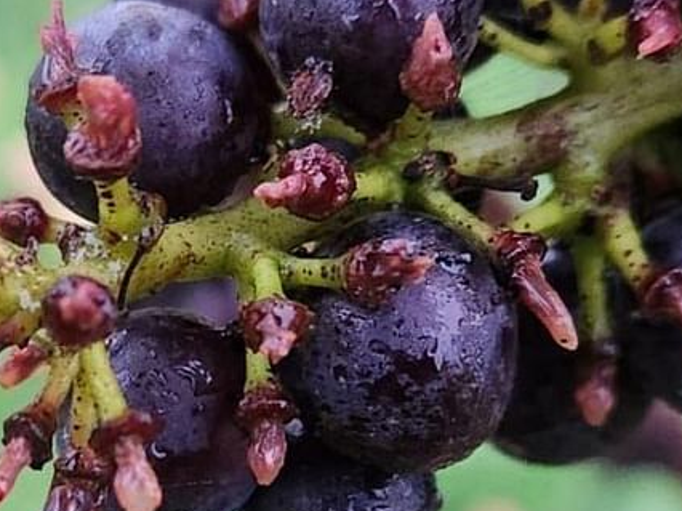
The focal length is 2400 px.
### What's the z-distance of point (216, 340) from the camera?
Somewhere near 13.0 cm.

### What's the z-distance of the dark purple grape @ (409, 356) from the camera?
Somewhere near 12.8 cm.

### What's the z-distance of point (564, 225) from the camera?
Somewhere near 13.8 cm.

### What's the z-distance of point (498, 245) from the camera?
Somewhere near 13.0 cm.

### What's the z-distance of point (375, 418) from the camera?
Somewhere near 12.9 cm.

